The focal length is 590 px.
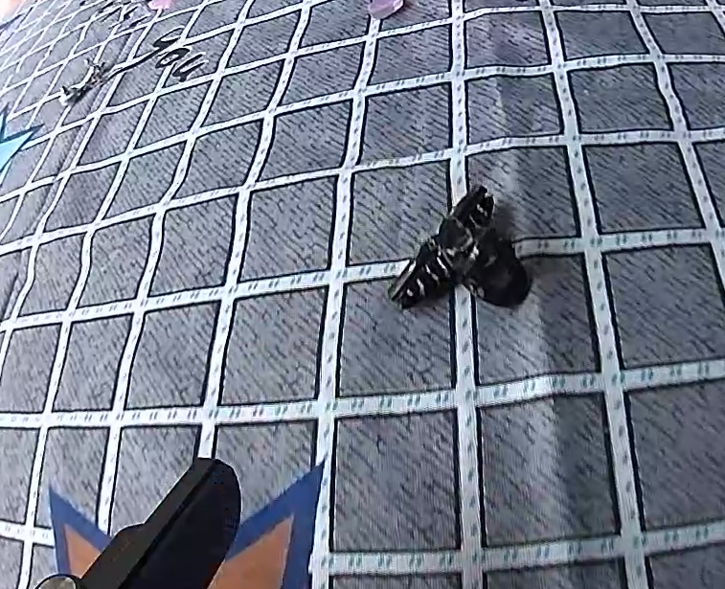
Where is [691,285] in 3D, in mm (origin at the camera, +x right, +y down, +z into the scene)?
(92, -3, 147)

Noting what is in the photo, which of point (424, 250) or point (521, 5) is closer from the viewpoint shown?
point (424, 250)

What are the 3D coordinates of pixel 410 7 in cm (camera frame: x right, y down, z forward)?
(1.7, -13.4, 25.3)

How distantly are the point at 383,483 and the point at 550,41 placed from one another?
17.8cm

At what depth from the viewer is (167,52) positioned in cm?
30.6

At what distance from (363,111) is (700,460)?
6.71 inches

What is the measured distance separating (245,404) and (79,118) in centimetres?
22.6

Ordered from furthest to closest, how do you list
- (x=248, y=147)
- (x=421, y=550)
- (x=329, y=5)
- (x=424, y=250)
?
(x=329, y=5) > (x=248, y=147) > (x=424, y=250) > (x=421, y=550)

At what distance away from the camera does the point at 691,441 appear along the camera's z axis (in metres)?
0.126

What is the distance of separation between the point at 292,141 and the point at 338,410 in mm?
115

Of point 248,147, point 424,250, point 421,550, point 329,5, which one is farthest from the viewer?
point 329,5

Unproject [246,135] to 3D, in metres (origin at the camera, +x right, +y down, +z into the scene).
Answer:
(-0.050, -0.065, 0.237)

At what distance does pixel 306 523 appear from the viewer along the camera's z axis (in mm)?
149

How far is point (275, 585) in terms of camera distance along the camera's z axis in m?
0.142

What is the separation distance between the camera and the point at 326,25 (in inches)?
10.47

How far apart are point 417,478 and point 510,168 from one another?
0.103 metres

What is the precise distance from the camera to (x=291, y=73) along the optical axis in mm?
252

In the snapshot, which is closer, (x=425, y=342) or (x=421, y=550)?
(x=421, y=550)

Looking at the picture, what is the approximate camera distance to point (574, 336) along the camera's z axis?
150mm

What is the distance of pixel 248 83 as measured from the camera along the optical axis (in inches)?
10.20

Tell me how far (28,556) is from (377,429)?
14.0cm

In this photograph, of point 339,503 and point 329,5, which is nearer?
point 339,503

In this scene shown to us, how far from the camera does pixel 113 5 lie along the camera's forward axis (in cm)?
38.1
